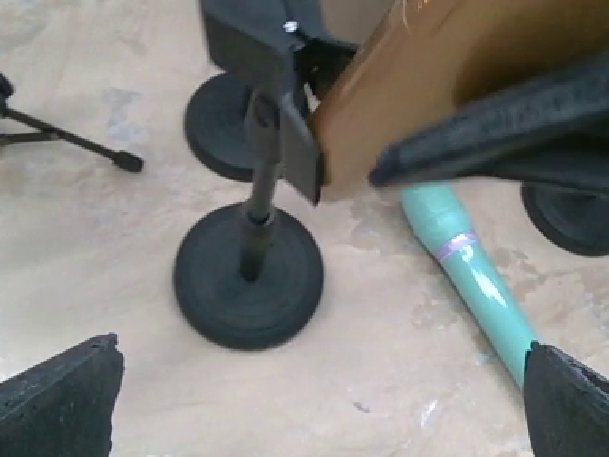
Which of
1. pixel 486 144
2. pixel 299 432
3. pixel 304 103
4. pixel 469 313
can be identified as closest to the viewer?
pixel 486 144

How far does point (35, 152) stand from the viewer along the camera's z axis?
549 mm

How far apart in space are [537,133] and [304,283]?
0.41m

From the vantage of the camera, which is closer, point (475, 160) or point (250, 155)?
point (475, 160)

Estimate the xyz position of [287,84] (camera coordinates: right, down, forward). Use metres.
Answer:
(-0.005, -0.045, 0.214)

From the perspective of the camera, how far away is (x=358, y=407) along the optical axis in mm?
487

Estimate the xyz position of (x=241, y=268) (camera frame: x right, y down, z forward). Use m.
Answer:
(-0.044, 0.029, 0.492)

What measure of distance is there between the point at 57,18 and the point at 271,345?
13.94 inches

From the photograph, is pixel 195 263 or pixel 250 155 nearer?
pixel 195 263

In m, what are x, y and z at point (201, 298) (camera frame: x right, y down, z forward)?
(-0.072, 0.050, 0.490)

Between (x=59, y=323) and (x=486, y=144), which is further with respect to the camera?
(x=59, y=323)

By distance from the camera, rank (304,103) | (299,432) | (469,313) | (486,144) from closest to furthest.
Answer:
(486,144), (304,103), (299,432), (469,313)

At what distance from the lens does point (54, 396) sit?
115 millimetres

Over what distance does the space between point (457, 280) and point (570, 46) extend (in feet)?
1.40

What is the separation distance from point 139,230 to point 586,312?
1.212 ft

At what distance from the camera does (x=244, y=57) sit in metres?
0.23

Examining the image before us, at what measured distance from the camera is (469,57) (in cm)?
12.4

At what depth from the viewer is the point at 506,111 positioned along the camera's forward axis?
11.1 centimetres

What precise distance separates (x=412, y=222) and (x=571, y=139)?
1.378ft

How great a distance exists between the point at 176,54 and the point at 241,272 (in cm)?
23.3

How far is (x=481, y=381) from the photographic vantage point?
0.51 meters

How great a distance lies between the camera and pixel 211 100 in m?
0.58

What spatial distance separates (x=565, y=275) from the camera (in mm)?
569
